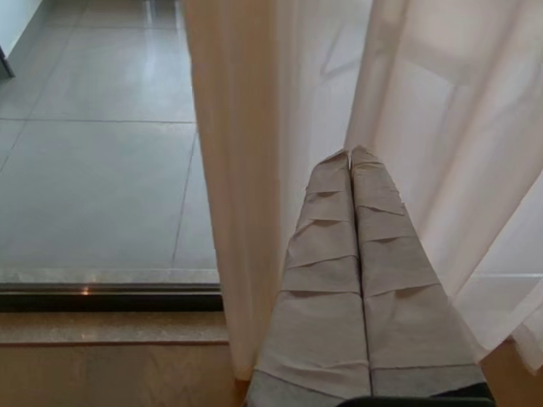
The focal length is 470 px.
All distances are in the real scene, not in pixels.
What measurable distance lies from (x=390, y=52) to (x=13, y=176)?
1387mm

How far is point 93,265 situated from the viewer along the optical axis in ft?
4.41

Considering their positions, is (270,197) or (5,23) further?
(5,23)

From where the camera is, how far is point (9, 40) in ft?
5.68

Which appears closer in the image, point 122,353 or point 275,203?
point 275,203

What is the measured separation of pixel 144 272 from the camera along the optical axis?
1322mm

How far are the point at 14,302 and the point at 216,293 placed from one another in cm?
49.7

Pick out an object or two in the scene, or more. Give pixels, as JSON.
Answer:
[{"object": "curtains", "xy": [483, 142]}]

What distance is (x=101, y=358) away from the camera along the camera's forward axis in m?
1.19

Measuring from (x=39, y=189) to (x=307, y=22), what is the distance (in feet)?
4.23

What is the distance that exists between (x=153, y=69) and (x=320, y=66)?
1476 millimetres

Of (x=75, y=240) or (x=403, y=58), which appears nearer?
(x=403, y=58)

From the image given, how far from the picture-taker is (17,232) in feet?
4.58

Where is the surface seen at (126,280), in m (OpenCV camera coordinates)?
(-0.374, 0.202, 1.282)

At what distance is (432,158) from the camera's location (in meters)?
0.56

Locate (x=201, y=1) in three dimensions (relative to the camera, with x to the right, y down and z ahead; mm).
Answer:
(-55, -163, 381)

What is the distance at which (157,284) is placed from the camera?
49.58 inches

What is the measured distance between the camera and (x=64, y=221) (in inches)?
55.83
